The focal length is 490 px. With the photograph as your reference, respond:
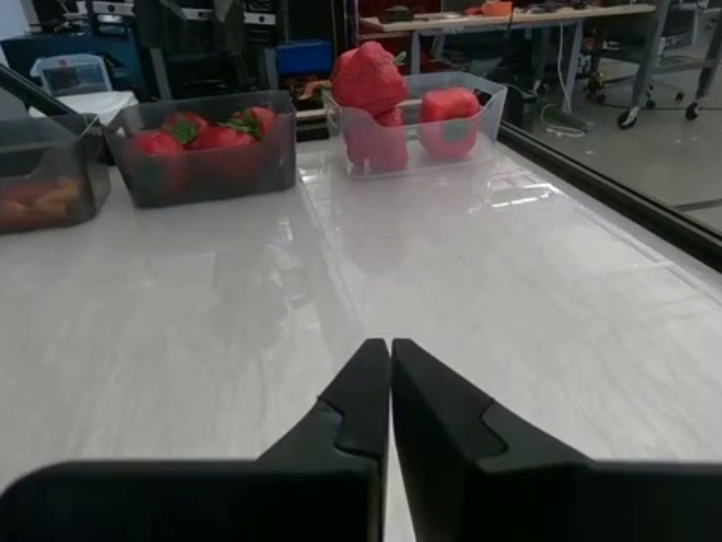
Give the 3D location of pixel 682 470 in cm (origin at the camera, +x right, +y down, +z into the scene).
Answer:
(2.3, 1.5, 3.6)

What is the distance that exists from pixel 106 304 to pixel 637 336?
0.370 m

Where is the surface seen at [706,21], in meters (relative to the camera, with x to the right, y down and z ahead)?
(2.272, -1.641, 3.274)

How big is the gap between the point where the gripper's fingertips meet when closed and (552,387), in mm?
200

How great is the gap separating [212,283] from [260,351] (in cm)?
9.8

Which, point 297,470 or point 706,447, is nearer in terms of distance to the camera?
point 297,470

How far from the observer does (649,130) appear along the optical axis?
11.040 ft

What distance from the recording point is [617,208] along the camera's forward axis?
18.33 inches

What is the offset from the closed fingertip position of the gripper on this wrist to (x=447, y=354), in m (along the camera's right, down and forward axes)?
(0.046, 0.033, 0.194)

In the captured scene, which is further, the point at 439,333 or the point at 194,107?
the point at 194,107

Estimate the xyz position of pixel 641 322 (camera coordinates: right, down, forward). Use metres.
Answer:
(0.183, 0.034, 0.323)

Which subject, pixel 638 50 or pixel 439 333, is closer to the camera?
pixel 439 333

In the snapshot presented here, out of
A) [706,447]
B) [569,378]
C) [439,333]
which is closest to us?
[706,447]

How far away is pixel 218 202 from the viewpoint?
51.9 centimetres

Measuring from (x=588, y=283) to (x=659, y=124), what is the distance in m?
3.765

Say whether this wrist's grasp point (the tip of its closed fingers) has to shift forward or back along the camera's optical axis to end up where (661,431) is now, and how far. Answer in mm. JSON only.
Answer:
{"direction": "forward", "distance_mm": 139}

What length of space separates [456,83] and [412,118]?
0.409 ft

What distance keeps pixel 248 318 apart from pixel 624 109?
4.032 metres

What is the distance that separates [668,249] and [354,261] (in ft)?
0.842

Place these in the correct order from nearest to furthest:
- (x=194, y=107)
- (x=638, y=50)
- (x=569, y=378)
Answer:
(x=569, y=378) → (x=194, y=107) → (x=638, y=50)

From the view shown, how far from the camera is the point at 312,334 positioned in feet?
1.061

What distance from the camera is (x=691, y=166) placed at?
9.120 feet

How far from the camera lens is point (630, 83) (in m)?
3.800

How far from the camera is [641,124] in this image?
136.76 inches

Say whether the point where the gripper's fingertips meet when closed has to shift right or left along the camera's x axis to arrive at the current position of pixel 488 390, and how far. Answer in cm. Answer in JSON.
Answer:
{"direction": "right", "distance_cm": 6.4}

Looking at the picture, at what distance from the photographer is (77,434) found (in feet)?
0.840

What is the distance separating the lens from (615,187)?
47.7 centimetres
